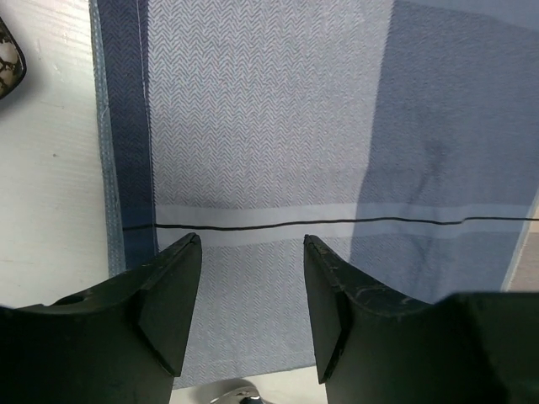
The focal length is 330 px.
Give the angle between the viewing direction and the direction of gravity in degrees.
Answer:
~26 degrees.
